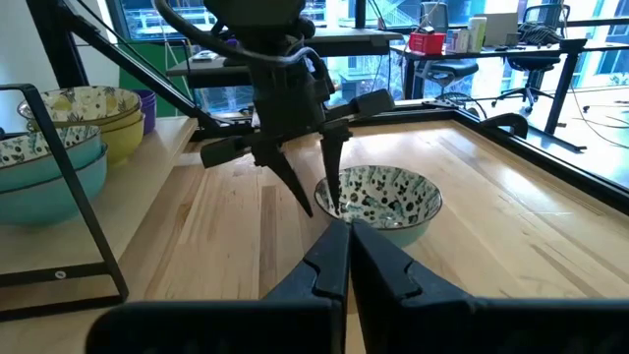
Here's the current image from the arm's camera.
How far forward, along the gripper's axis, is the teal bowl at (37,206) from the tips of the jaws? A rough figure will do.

0.14 meters

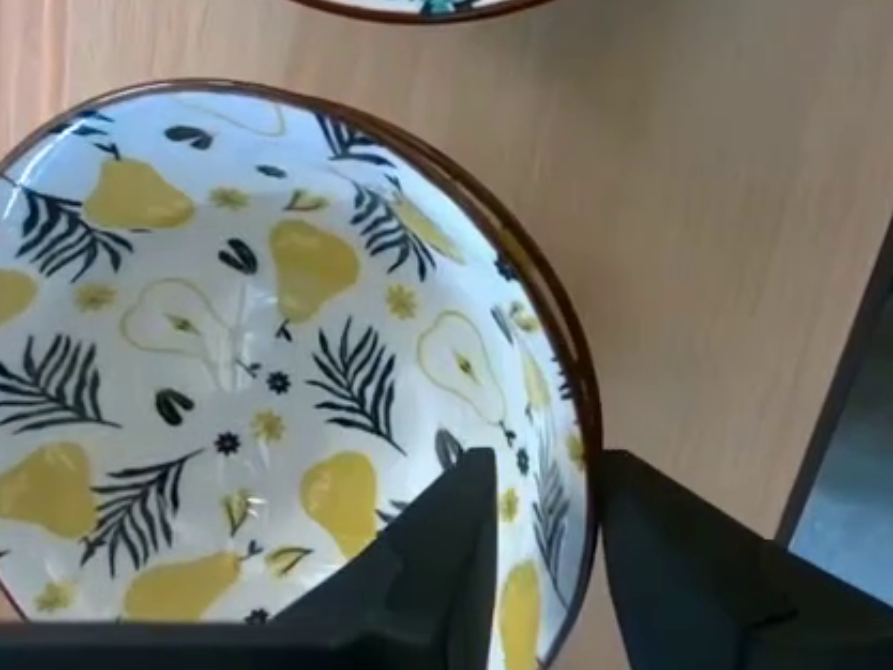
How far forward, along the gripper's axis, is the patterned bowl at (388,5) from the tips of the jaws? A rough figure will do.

0.02 meters

